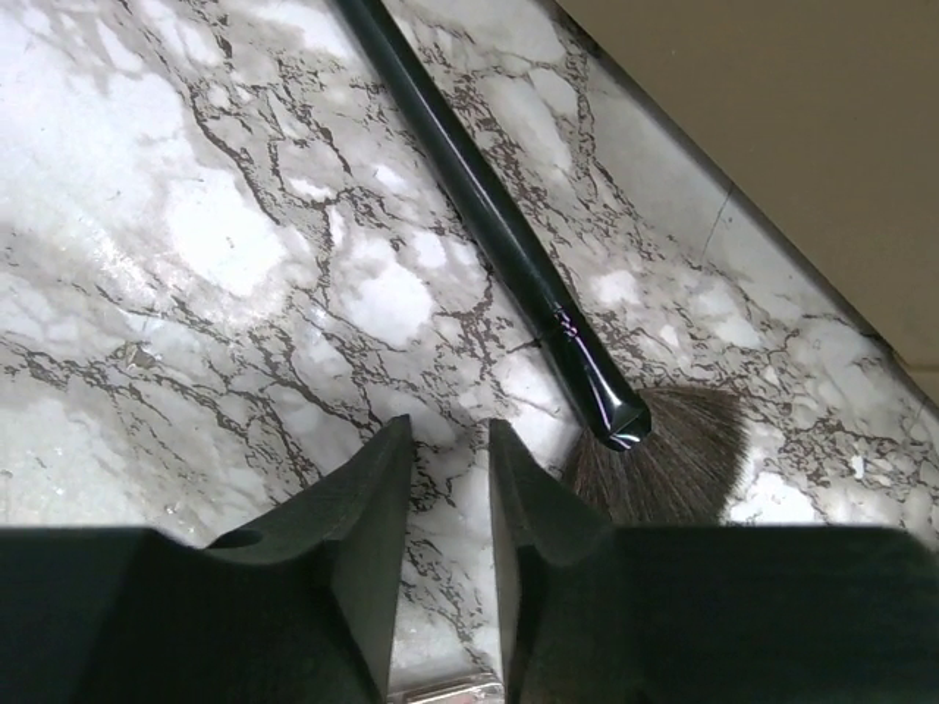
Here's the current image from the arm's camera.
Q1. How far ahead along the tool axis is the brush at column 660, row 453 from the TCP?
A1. 0.7 centimetres.

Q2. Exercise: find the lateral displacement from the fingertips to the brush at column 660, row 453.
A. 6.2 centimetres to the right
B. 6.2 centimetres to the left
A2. A. 6.2 centimetres to the right

